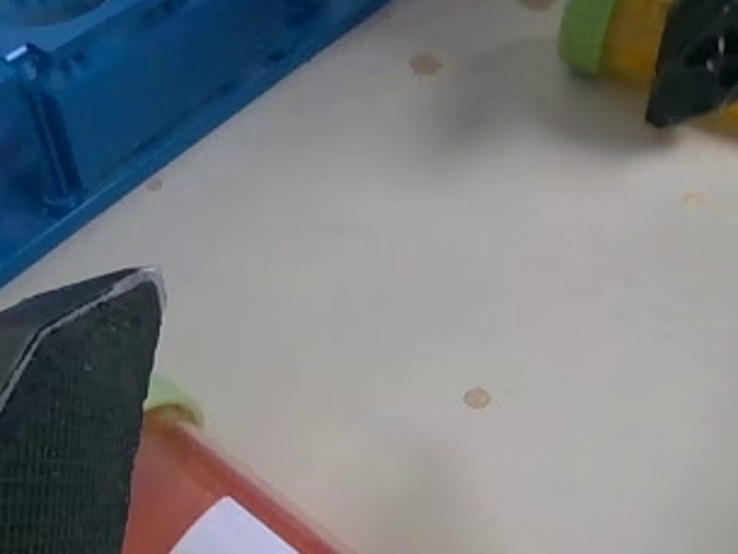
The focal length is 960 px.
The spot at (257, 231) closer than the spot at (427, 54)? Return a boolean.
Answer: True
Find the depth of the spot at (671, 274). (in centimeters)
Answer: 19.8 centimeters.
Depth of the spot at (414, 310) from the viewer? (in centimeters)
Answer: 19.3 centimeters.
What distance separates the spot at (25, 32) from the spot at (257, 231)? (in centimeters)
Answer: 6.1 centimeters.
